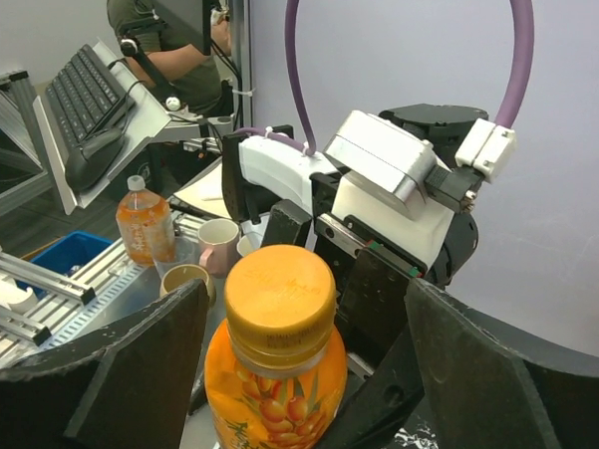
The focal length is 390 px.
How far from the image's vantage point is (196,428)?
1.946ft

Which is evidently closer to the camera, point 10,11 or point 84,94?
point 84,94

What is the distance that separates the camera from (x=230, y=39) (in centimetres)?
66.2

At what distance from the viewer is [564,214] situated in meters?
0.616

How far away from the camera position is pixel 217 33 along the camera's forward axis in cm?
67.9

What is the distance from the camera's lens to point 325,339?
0.138 metres

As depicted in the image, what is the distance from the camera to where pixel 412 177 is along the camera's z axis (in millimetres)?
146

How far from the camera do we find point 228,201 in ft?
1.717

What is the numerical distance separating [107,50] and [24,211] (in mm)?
1978

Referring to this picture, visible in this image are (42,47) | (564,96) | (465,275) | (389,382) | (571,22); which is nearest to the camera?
(389,382)

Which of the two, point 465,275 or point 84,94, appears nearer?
point 84,94

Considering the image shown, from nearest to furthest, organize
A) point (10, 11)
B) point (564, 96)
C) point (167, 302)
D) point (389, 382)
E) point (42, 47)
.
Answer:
point (167, 302)
point (389, 382)
point (564, 96)
point (10, 11)
point (42, 47)

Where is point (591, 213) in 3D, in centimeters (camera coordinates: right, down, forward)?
(46.0, -1.7, 59.9)

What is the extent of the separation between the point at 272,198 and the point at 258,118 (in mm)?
289

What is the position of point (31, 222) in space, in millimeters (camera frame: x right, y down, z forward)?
(-1503, -11, 2200)

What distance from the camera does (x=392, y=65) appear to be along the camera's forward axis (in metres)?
0.607

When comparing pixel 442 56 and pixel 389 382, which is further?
pixel 442 56

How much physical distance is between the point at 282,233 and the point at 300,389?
0.262 ft

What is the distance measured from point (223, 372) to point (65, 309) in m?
0.751

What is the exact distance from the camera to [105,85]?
63.8cm

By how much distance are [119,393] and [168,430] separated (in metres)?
0.035

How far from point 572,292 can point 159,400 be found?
78.7 cm

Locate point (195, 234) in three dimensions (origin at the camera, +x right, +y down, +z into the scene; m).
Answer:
(-0.253, 0.025, 0.961)
